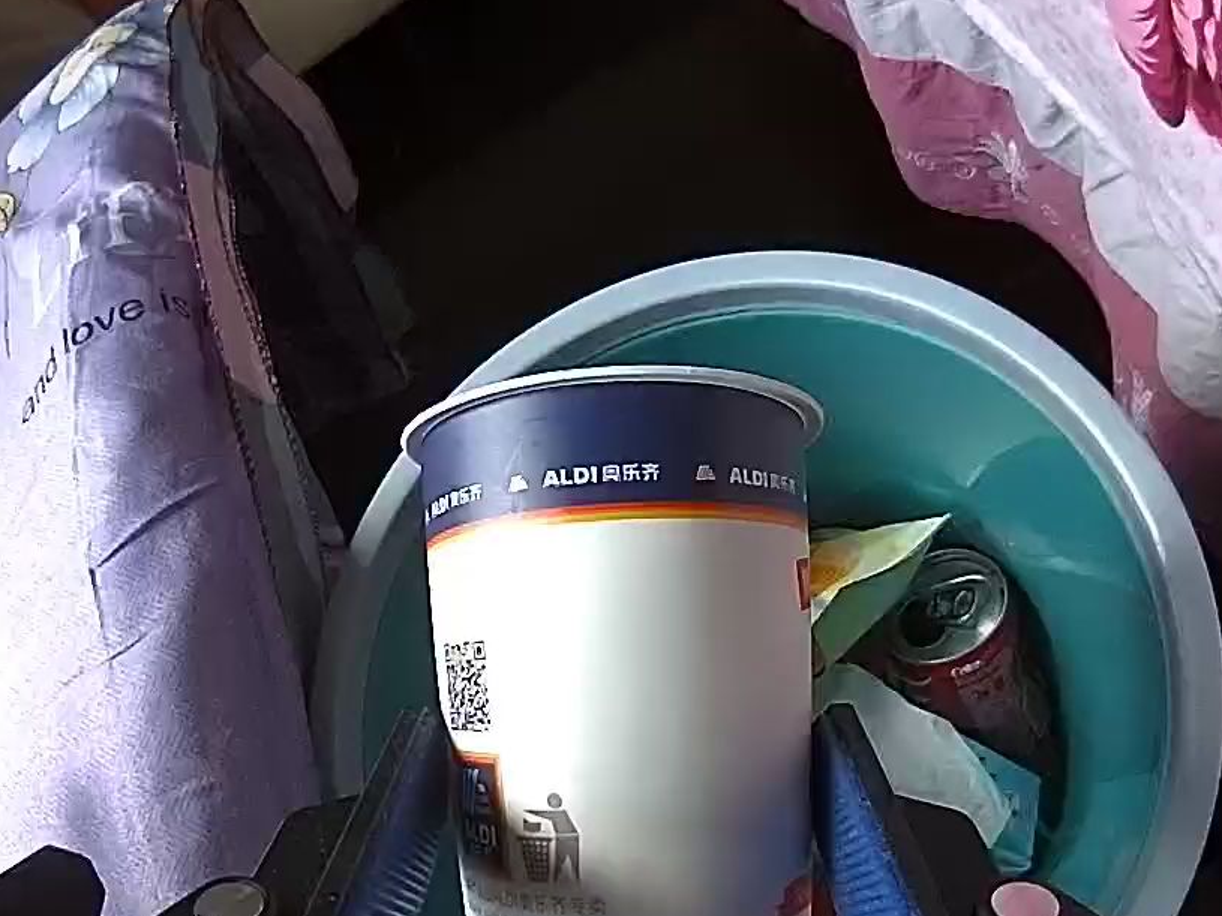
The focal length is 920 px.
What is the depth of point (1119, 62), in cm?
25.3
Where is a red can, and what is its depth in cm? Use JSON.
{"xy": [960, 646], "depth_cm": 32.4}
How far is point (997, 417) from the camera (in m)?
0.229
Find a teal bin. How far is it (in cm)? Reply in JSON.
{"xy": [1170, 586], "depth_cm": 17.2}
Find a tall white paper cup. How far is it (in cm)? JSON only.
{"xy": [630, 781], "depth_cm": 9.7}
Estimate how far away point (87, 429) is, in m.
0.247
